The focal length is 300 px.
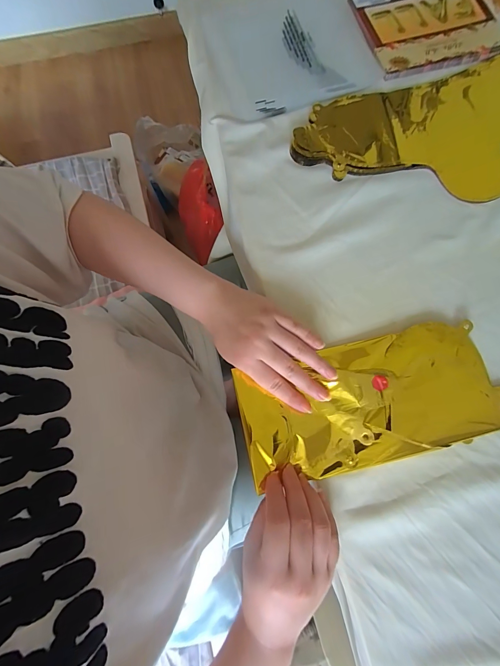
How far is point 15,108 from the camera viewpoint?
135.9 centimetres

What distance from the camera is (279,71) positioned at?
1.286ft

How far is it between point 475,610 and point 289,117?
1.882 ft

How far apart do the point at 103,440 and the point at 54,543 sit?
0.07m

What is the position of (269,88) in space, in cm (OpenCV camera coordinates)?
(2.8, -33.5, 38.5)

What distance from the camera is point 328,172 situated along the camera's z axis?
0.37 metres

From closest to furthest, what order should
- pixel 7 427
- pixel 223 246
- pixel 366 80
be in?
1. pixel 7 427
2. pixel 366 80
3. pixel 223 246

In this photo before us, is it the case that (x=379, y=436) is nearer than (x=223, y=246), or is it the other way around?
(x=379, y=436)

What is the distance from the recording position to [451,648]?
0.28 metres

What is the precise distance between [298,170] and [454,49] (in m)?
0.30

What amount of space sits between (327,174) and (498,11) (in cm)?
40.1

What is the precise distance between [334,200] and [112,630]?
433mm

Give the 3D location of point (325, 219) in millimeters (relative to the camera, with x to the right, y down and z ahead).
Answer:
(94, -143, 359)

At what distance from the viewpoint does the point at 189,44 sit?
413 millimetres

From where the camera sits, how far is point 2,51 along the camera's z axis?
50.27 inches

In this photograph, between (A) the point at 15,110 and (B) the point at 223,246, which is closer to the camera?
(B) the point at 223,246

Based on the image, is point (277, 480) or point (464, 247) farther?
point (464, 247)

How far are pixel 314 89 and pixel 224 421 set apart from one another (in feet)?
1.69

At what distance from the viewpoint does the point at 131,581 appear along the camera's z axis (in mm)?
225

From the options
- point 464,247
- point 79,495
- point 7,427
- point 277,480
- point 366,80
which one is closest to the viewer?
point 7,427

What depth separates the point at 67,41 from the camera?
1292mm

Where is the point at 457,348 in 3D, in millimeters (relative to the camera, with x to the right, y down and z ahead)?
(229, 15, 324)

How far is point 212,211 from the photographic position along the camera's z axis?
0.62 meters
